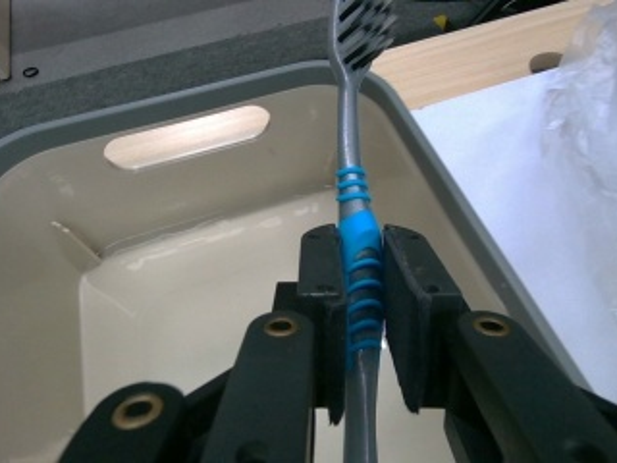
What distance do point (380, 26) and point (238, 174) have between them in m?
0.139

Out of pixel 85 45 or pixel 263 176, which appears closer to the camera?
pixel 263 176

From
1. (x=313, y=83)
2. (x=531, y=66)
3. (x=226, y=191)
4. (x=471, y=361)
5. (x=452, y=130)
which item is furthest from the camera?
(x=531, y=66)

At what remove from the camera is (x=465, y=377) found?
6.2cm

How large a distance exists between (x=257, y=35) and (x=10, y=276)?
1.534 m

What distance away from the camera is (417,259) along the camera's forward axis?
0.278 feet

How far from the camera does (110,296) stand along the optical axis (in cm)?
23.7

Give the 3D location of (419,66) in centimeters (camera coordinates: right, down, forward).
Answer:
(9.8, -14.5, 36.4)

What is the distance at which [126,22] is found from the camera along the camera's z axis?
1605 mm

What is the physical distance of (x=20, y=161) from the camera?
7.50 inches

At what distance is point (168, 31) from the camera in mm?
1560

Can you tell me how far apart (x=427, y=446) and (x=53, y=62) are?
174.6 cm

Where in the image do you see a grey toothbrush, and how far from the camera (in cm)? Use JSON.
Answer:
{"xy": [355, 205], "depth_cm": 10.0}

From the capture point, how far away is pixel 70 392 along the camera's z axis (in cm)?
20.2

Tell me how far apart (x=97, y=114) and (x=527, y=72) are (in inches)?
13.40

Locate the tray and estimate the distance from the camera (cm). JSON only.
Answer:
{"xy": [2, 184], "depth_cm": 18.8}

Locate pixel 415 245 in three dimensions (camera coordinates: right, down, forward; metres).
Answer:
(0.023, 0.003, 0.090)

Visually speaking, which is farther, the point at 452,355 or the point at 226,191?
the point at 226,191

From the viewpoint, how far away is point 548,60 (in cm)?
36.2
